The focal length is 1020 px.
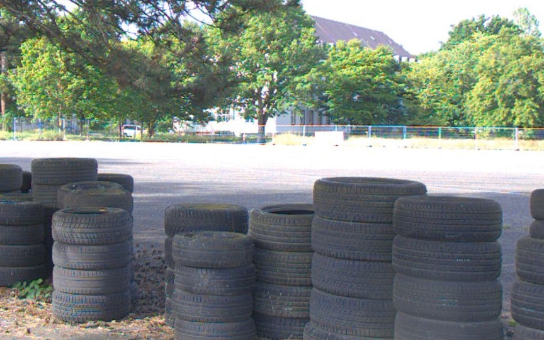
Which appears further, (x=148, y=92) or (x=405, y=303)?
(x=148, y=92)

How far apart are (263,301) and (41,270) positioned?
2.82 meters

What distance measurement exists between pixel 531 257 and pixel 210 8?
4.39 m

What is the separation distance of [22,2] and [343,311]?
19.2 feet

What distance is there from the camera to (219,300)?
23.0ft

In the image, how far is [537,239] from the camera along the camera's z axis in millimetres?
6068

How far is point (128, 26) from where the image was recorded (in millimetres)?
12038

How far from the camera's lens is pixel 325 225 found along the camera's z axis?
674 centimetres

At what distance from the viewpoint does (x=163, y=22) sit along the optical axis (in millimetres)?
10454

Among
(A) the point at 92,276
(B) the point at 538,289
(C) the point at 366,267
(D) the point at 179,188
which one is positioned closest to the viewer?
(B) the point at 538,289

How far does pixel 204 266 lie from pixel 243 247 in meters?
0.29

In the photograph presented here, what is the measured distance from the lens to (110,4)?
11340 millimetres

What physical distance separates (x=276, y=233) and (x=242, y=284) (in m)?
0.45

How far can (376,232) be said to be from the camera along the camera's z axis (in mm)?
6554

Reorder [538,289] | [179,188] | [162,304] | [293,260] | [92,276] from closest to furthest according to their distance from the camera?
[538,289] < [293,260] < [92,276] < [162,304] < [179,188]

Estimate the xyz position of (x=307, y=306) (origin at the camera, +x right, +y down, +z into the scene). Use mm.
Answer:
(242, 906, 7218)

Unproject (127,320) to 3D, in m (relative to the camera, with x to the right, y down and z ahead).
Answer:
(-1.11, 1.10, 7.80)

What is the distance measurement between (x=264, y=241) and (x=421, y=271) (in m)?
1.45

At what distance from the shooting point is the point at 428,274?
20.0 ft

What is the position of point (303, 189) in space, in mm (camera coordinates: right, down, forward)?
(714, 421, 23635)

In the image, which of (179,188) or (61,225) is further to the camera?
(179,188)

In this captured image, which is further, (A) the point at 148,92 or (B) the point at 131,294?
(A) the point at 148,92

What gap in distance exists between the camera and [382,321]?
6.59m
